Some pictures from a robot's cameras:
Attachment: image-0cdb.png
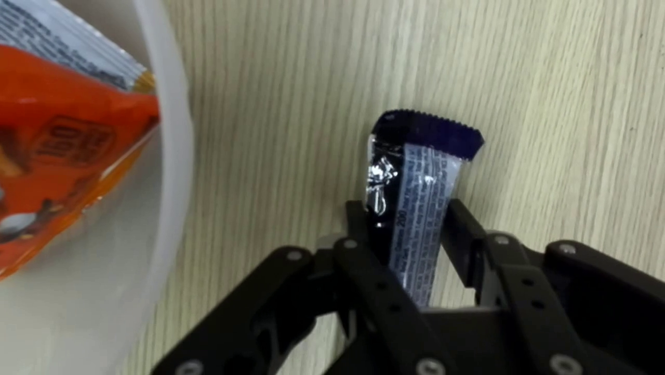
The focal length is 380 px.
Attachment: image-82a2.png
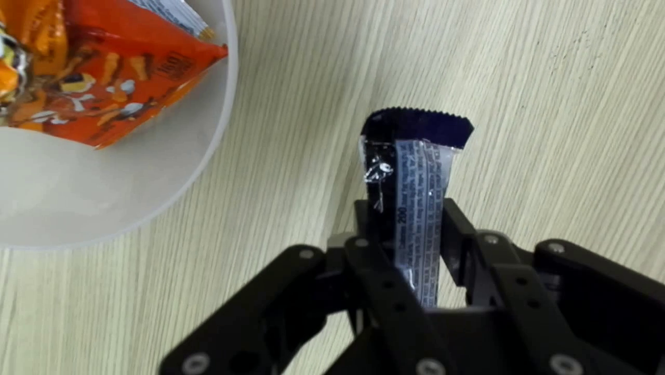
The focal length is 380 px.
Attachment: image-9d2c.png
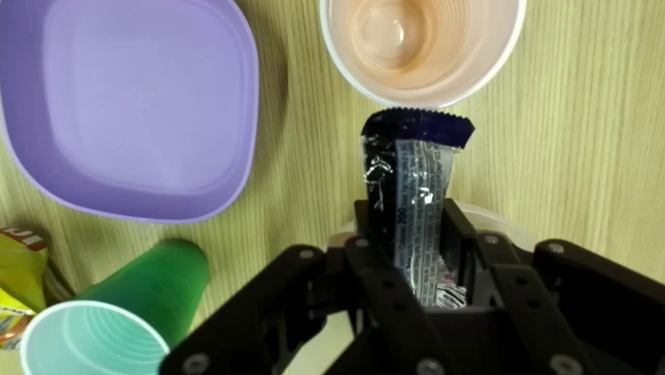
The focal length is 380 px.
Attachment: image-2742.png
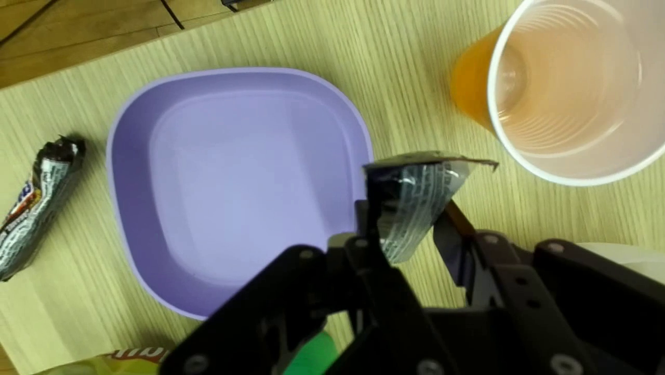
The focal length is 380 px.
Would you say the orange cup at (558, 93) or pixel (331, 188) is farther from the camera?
Pixel (331, 188)
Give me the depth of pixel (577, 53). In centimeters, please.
21.7 cm
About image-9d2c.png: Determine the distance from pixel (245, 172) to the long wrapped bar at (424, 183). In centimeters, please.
16.8 cm
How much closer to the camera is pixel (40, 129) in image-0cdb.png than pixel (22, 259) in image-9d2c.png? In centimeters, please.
19.9 cm
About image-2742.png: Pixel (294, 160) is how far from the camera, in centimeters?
28.6 cm
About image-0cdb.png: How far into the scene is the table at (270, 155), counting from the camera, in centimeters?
17.0 cm
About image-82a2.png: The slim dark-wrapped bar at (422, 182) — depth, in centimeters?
14.9 cm
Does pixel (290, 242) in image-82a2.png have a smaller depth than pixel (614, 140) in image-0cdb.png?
No
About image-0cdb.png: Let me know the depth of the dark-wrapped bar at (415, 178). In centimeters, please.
15.1 cm
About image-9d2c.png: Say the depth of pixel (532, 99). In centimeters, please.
29.7 cm
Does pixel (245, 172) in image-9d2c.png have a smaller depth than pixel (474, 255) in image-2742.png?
No
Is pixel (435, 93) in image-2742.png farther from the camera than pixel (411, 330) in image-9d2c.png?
Yes
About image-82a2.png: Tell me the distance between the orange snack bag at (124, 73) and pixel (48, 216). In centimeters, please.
10.1 cm
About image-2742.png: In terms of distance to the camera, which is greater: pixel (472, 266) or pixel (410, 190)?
Pixel (410, 190)
